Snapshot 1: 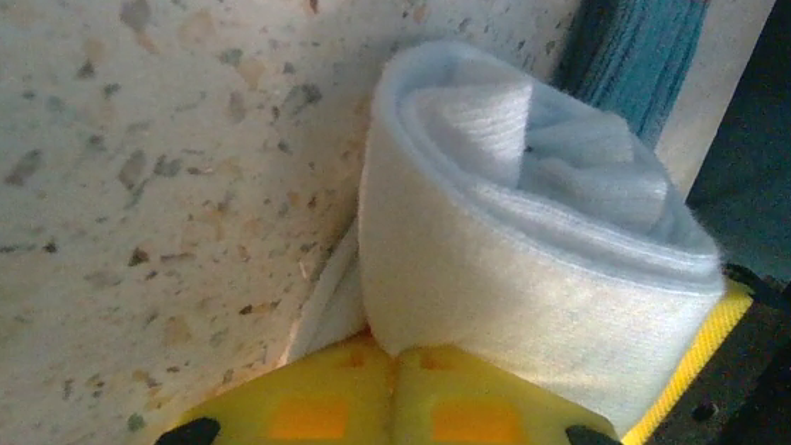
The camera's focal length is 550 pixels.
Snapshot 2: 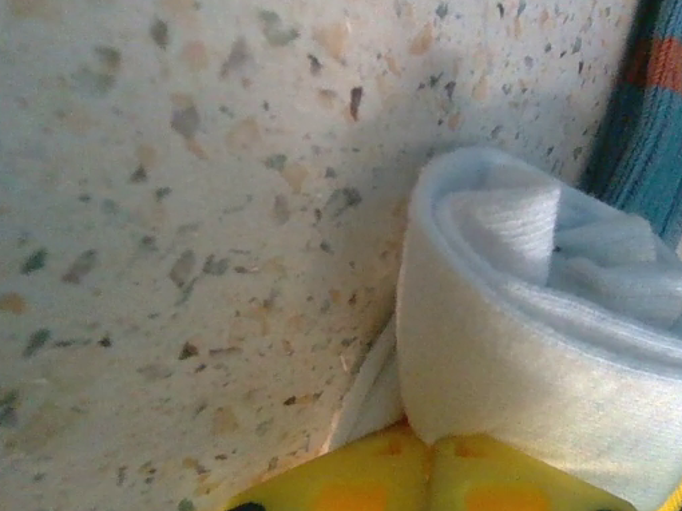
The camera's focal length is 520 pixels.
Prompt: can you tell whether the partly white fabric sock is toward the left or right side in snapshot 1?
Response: Right.

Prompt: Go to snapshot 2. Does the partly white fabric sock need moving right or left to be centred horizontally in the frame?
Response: Left.

